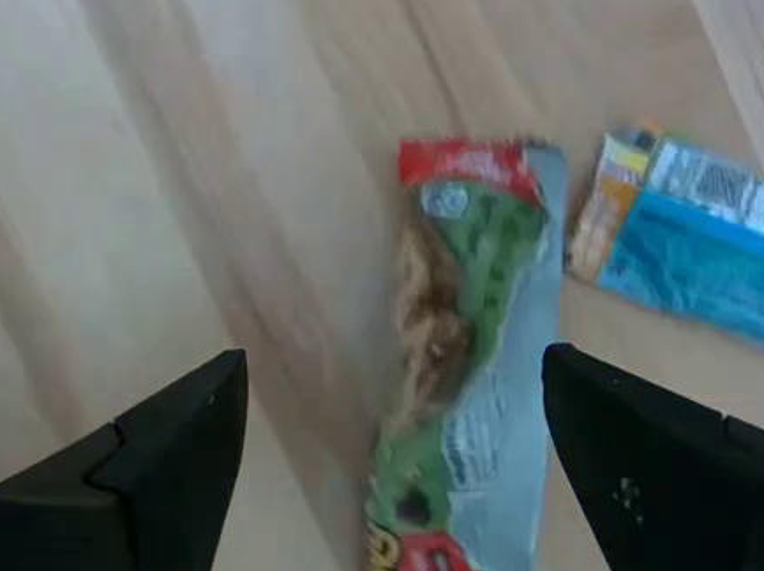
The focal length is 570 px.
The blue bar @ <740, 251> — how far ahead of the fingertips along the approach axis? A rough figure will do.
3 centimeters

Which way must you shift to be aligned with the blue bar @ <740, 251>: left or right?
Right

